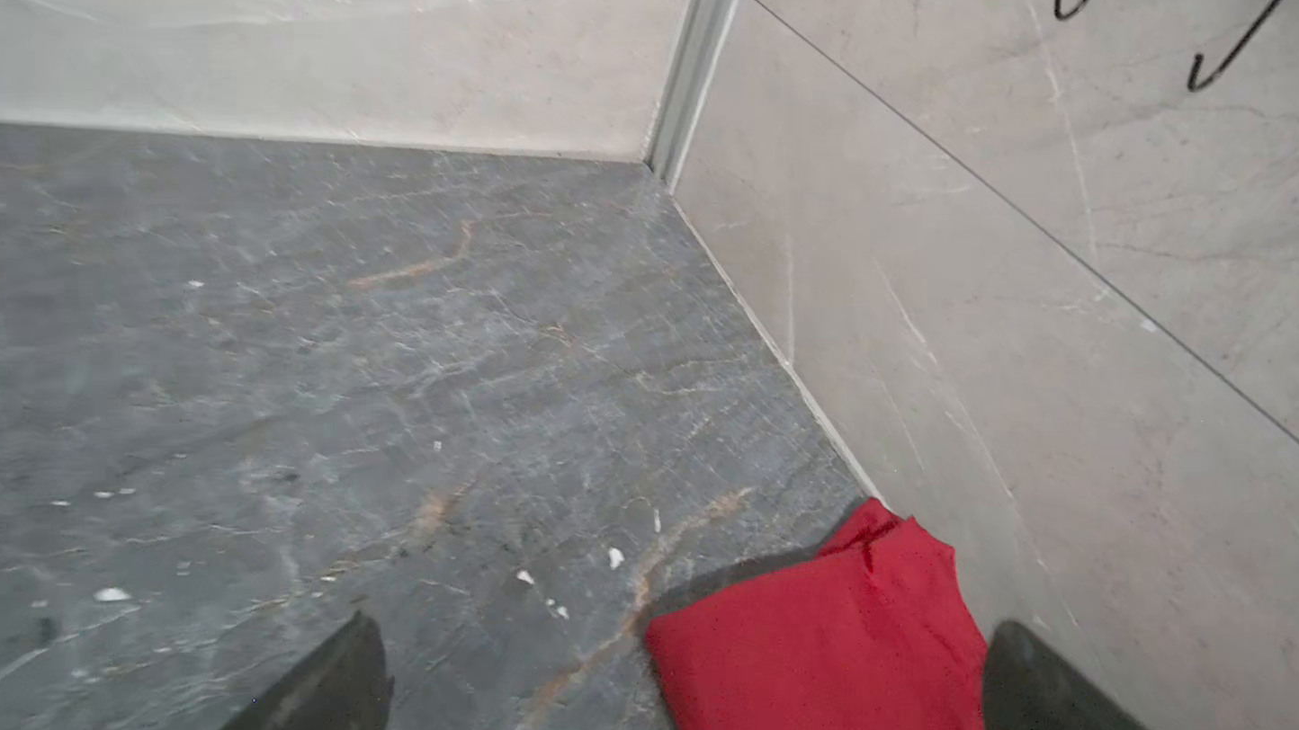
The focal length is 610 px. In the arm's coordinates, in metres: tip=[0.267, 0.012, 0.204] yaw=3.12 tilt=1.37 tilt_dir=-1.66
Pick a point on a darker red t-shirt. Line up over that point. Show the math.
Darker red t-shirt: at (826, 685)
Spot straight below the gripper: below the image
Offset right in the image: about 0.137 m
Offset up in the image: about 0.080 m
Image right, in the arm's axes = (cos(yaw), sin(yaw)) = (cos(3.12), sin(3.12)) = (-1.000, 0.022)
Image up, in the arm's axes = (-sin(yaw), cos(yaw)) = (-0.022, -1.000)
Move = offset right * image right + offset up * image up = 0.137 * (-1.000, 0.022) + 0.080 * (-0.022, -1.000) = (-0.139, -0.077) m
Target = tip + move = (0.267, 0.012) + (-0.139, -0.077) = (0.128, -0.065) m
Distance to move = sqrt((-0.139)^2 + (-0.077)^2) = 0.159 m
Lined up to begin with (within 0.02 m)? 0.159 >= 0.02, so no
